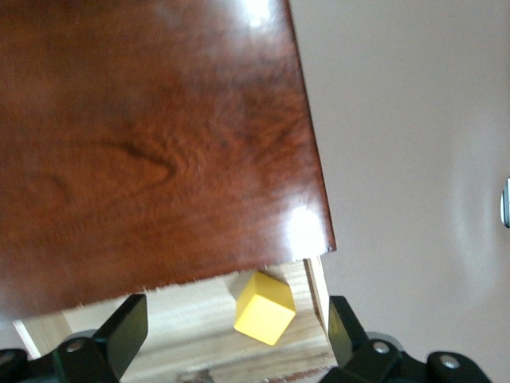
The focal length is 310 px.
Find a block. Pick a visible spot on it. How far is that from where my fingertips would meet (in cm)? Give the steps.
Where the fingertips would meet: pixel (238, 311), depth ≈ 16.4 cm
Block: pixel (264, 306), depth ≈ 32.2 cm
Ahead = object depth − fingertip depth = 32.2 − 16.4 = 15.8 cm
Right of the fingertips ≈ 1.8 cm
Down from the fingertips ≈ 5.4 cm
Distance = √(ahead² + right² + down²) = √(15.8² + 1.8² + 5.4²) = 16.8 cm
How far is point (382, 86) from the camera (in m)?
0.440
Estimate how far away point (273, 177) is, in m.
0.249
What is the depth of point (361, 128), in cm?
45.2
